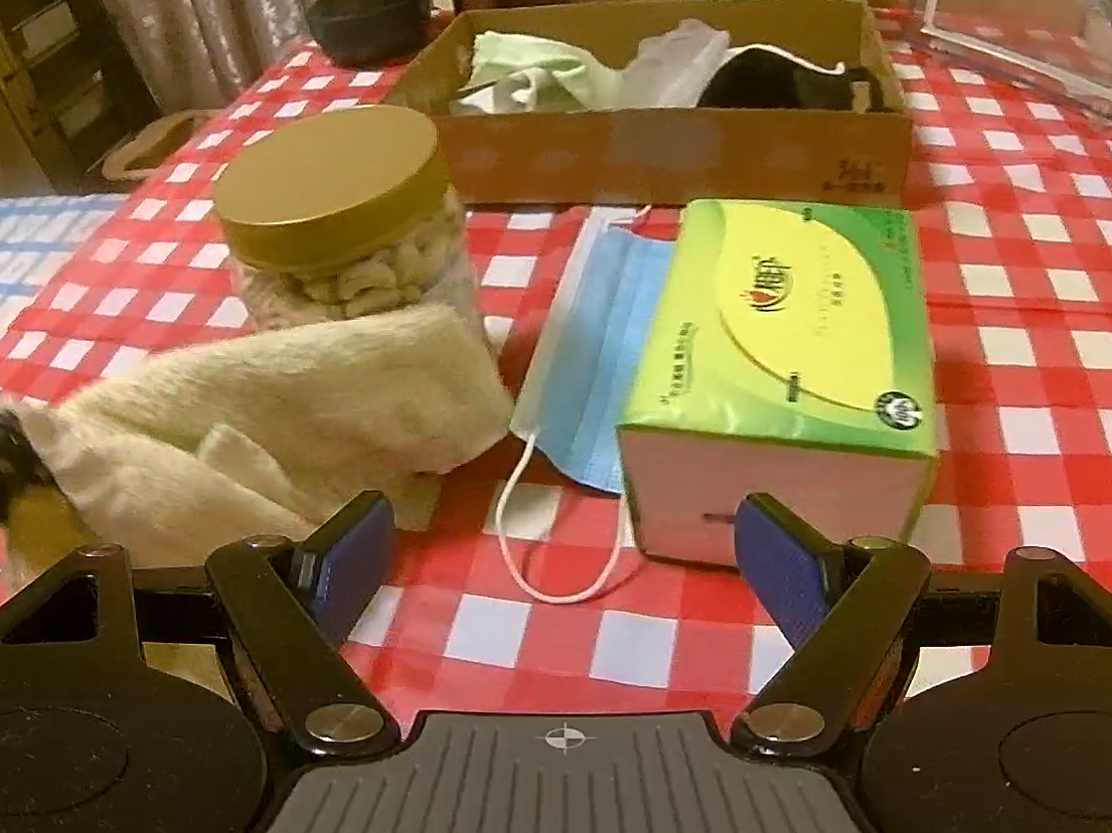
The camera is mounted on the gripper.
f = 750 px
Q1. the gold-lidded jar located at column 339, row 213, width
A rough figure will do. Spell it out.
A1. Eighty-nine millimetres.

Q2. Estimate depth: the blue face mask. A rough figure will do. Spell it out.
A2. Three hundred seventy-eight millimetres.

